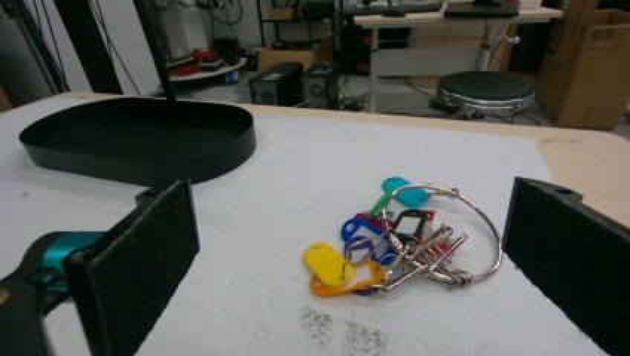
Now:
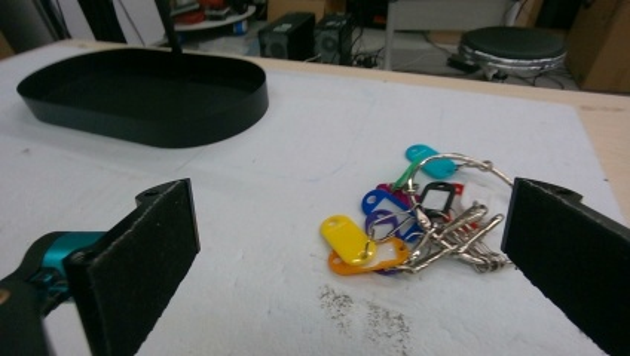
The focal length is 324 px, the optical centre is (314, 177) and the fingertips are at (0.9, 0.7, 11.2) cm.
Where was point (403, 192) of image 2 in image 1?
[378, 219]
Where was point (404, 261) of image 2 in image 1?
[379, 281]
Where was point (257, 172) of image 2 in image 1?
[245, 207]
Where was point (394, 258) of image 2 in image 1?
[370, 279]
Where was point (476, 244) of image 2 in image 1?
[445, 263]
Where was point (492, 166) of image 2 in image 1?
[459, 193]
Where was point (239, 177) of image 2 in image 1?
[228, 211]
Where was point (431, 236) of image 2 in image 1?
[404, 257]
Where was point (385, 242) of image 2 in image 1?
[362, 264]
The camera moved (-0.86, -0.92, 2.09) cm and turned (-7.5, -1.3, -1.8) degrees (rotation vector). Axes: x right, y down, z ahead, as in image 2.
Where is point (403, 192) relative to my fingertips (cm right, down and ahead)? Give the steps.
Same point in image 1: (378, 219)
Lens distortion: small
Without the rotation = (378, 219) rotated by (7.5, 1.3, 1.8) degrees = (384, 179)
Parallax in x = 384 − 403 = -19 px
Pixels from centre = 384 − 314 = 70 px
Depth = (focal length × move right − pixels from centre × move ahead) ÷ parallax = (324 × (-0.86) − 70 × 2.09) ÷ (-19) = (-278.64 − 146.3) ÷ (-19) = -424.94 ÷ (-19) = 22.4 cm
Right of the camera = (x − centre x) × depth ÷ focal length = (403 − 314) × 22.4 ÷ 324 = 6.2 cm
Down from the camera = (y − centre y) × depth ÷ focal length = (192 − 177) × 22.4 ÷ 324 = 1.0 cm
From the fingertips = (right, down, depth) − fingertips = (6.2, 1.0, 22.4) − (0.9, 0.7, 11.2) = (5.3, 0.3, 11.2) cm
Between the fingers? no
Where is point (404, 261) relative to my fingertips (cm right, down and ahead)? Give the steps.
Same point in image 1: (379, 281)
Lens distortion: small
Without the rotation = (379, 281) rotated by (7.5, 1.3, 1.8) degrees = (382, 238)
Parallax in y = 238 − 261 = -23 px
Pixels from centre = 238 − 177 = 61 px
Depth = (focal length × move down − pixels from centre × move ahead) ÷ parallax = (324 × (-0.92) − 61 × 2.09) ÷ (-23) = (-298.08 − 127.49) ÷ (-23) = -425.57 ÷ (-23) = 18.5 cm
Right of the camera = (x − centre x) × depth ÷ focal length = (404 − 314) × 18.5 ÷ 324 = 5.1 cm
Down from the camera = (y − centre y) × depth ÷ focal length = (261 − 177) × 18.5 ÷ 324 = 4.8 cm
From the fingertips = (right, down, depth) − fingertips = (5.1, 4.8, 18.5) − (0.9, 0.7, 11.2) = (4.2, 4.1, 7.3) cm
Between the fingers? no
